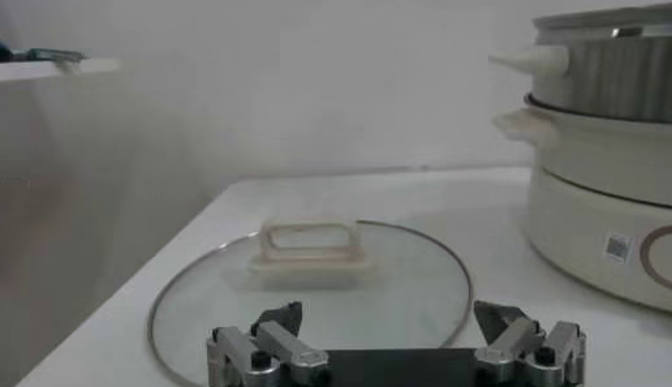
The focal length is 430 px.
(1) Checking: how far is pixel 216,189 from my camera right now in cm?
Solution: 77.8
(2) Depth to pixel 210,65, please. Measure in cm.
Solution: 70.4
(3) Now find how far pixel 258,98 is from pixel 210,65. Measure in cm.
Solution: 8.9
(4) From this vantage point, how far off is pixel 258,98 in cm?
Solution: 71.4
(5) Along the camera's optical axis, how much farther is pixel 449,87 than pixel 464,336 in cm?
Solution: 36.0
(6) Determine the distance from pixel 449,87 to pixel 464,336. Measure in cm.
Solution: 46.1
